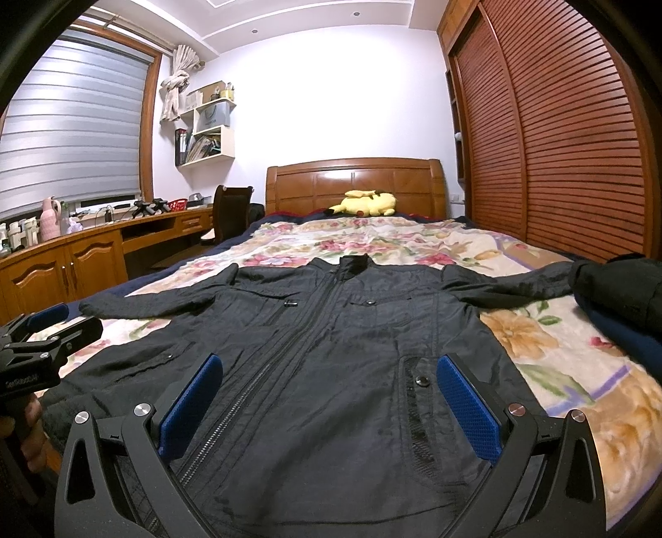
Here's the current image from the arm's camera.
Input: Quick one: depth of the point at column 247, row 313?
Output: 42.8 centimeters
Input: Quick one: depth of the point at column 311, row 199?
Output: 194.1 centimeters
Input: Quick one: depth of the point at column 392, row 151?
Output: 182.9 centimeters
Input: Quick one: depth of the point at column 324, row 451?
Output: 16.4 centimeters
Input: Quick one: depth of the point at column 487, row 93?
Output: 94.8 centimeters
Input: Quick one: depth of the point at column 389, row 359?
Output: 27.5 centimeters
